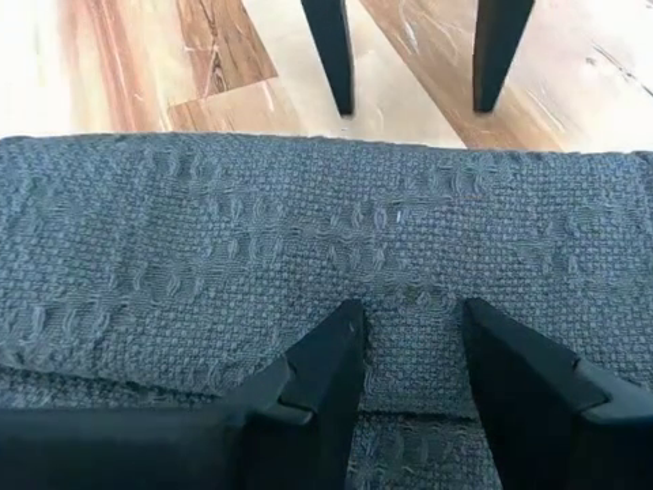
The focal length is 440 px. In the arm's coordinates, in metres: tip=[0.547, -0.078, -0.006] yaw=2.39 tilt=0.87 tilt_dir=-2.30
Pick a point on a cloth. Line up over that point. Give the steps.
Cloth: pixel (151, 253)
Going straight down, the gripper lands at: (418, 326)
Gap right in the picture ~ -0.070 m
Gap up in the picture ~ 0.018 m
Picture right, in the arm's axes = (cos(yaw), sin(yaw)) = (cos(2.39), sin(2.39)) = (-0.731, 0.683)
Picture up, in the arm's axes = (-sin(yaw), cos(yaw)) = (-0.683, -0.731)
Move = gap right * picture right + gap up * picture up = -0.070 * (-0.731, 0.683) + 0.018 * (-0.683, -0.731) = (0.039, -0.061) m
New position = tip + move = (0.547, -0.078) + (0.039, -0.061) = (0.586, -0.139) m
Distance to move = sqrt(0.039**2 + (-0.061)**2) = 0.072 m
Lined up before the move (within 0.02 m)? 0.072 >= 0.02, so no
